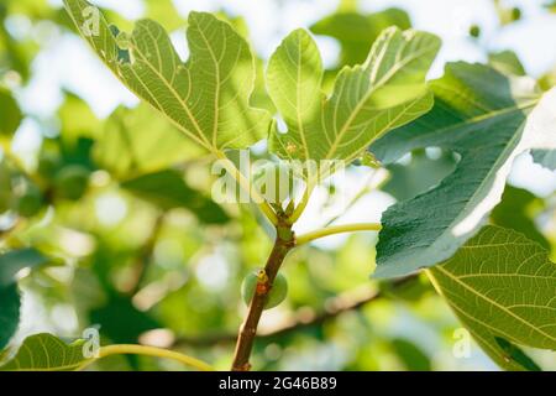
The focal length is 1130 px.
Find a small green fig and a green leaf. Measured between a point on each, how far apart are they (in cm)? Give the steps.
Small green fig: pixel (274, 290), depth ≈ 61.5 cm
Green leaf: pixel (350, 95), depth ≈ 57.5 cm
Difference in the image plane ≈ 10.9 cm
Depth difference = 61.5 - 57.5 = 4.0 cm
Straight-line distance = √(difference in the image plane² + depth difference²) = √(10.9² + 4.0²) = 11.6 cm
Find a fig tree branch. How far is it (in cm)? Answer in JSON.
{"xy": [262, 295], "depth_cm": 60.6}
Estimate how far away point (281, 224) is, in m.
0.599
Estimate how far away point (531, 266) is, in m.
0.602
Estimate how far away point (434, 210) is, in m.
0.581
